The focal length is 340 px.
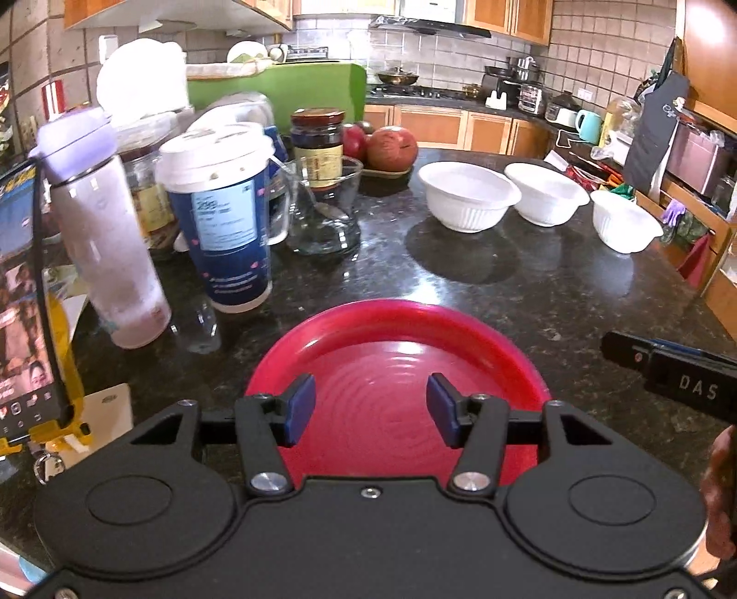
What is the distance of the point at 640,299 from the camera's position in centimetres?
30.7

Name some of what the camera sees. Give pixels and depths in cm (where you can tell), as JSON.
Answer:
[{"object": "purple-lidded bottle", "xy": [106, 231], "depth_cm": 16.9}, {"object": "spoon", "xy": [327, 212], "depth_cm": 32.5}, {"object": "dark jar", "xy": [318, 143], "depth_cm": 33.9}, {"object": "yellow stand", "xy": [64, 357]}, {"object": "red plate", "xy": [396, 355], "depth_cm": 22.8}, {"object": "blue paper cup", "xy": [225, 221], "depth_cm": 20.6}]

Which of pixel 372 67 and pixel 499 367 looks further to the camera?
pixel 372 67

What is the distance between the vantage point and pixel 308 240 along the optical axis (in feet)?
1.063

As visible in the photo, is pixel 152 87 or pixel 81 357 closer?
pixel 81 357

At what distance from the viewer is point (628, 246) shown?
36.3 cm

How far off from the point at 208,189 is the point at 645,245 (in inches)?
19.95

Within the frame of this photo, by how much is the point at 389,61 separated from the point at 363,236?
269.7 centimetres

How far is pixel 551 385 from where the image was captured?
0.222 metres

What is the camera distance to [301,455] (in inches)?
6.67

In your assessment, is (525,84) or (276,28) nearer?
(276,28)

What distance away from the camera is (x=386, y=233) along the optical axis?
0.370 metres

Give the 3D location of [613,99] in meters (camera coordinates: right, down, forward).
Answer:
(1.547, -1.294, 1.512)

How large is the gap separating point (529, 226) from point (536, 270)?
104 millimetres

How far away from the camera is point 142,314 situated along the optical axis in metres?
0.218

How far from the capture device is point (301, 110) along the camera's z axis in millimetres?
342

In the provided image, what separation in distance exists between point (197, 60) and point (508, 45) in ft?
8.217

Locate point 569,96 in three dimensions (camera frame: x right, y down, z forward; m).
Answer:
(1.367, -1.420, 1.797)
